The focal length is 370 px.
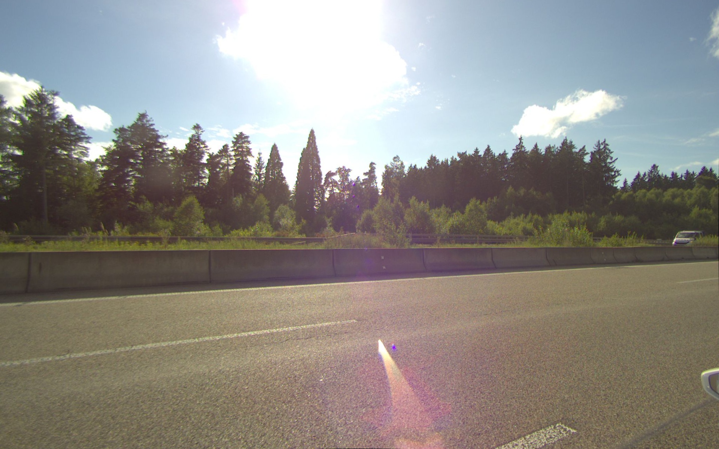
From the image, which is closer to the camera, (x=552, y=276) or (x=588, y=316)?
(x=588, y=316)

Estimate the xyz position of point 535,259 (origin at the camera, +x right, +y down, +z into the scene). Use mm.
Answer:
(7549, 1367, 16065)

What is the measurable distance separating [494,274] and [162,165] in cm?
7191

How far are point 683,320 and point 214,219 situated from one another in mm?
58410

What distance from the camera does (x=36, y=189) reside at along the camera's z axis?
54.9m

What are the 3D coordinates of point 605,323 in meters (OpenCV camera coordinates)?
(4.01, 1.53, 6.07)

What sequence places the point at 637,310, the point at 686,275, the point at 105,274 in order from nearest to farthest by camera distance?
the point at 637,310, the point at 105,274, the point at 686,275

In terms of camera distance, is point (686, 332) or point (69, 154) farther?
point (69, 154)

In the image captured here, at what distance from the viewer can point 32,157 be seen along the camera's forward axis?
50.9 metres

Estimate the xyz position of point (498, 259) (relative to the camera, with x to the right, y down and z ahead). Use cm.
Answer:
(555, 127, 1495)

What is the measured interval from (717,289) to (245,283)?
1265cm

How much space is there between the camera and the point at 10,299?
6.70 metres

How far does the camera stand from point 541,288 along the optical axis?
949 centimetres

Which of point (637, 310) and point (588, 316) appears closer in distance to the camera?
point (588, 316)

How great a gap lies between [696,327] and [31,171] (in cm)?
7059

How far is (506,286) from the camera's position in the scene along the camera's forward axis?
968cm

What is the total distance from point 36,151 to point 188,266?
59725 mm

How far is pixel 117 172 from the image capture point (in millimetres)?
61858

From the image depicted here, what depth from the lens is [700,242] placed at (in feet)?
89.3

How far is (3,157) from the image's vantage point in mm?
54914

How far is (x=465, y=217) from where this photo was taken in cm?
5447

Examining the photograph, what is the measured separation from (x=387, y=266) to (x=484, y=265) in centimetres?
452

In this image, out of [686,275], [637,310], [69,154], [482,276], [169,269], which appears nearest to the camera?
[637,310]
